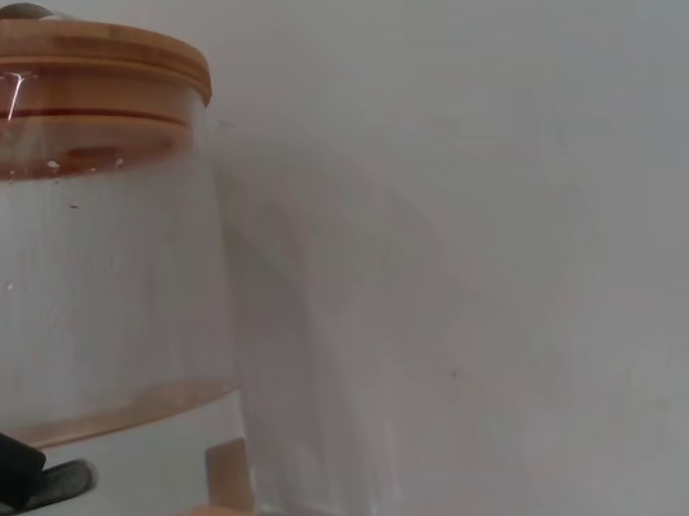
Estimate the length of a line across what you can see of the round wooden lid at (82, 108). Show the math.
Physical span ~ 5.4 cm
Endpoints: (82, 21), (82, 174)
Span in pixels = 174 - 21 = 153 px
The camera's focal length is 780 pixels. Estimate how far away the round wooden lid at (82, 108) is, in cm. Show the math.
Distance from the camera = focal length * physical span / span in pixels = 780 * 5.4 / 153 = 27.5 cm
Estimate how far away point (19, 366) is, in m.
0.27
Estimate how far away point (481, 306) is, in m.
0.38
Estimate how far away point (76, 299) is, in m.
0.28
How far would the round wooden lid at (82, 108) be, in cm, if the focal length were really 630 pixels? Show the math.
Distance from the camera = focal length * physical span / span in pixels = 630 * 5.4 / 153 = 22.2 cm
